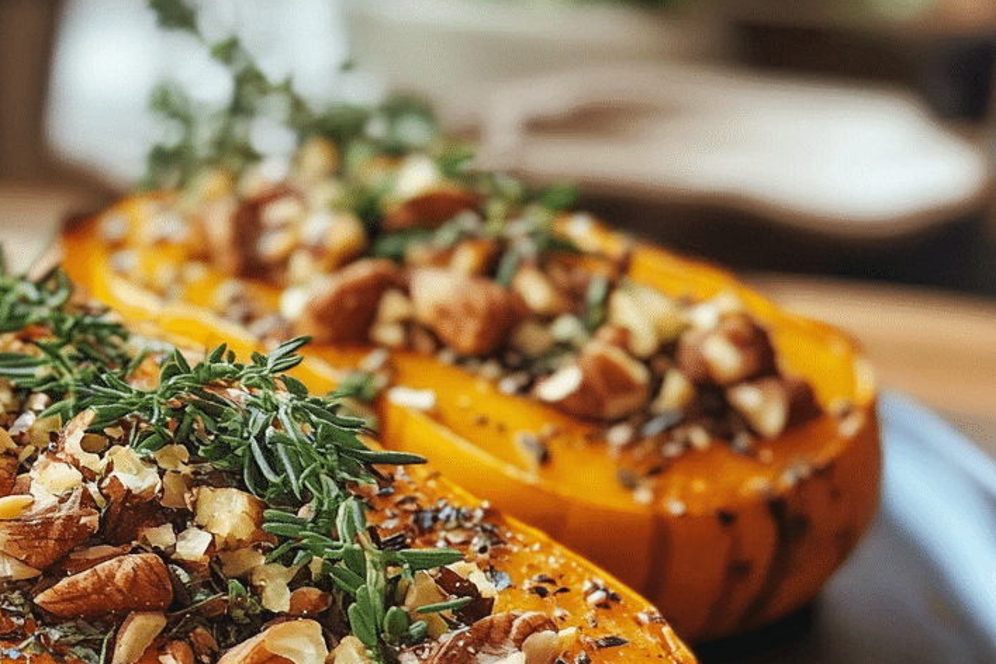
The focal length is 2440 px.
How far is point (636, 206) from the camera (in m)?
0.691
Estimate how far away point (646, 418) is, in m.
0.474
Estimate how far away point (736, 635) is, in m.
0.477
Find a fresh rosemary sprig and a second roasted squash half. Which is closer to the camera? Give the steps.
Fresh rosemary sprig: at (266, 464), depth ≈ 39.2 cm
Second roasted squash half: at (536, 369), depth ≈ 48.3 cm
Compare the depths: 39.2 < 48.3
Closer: fresh rosemary sprig
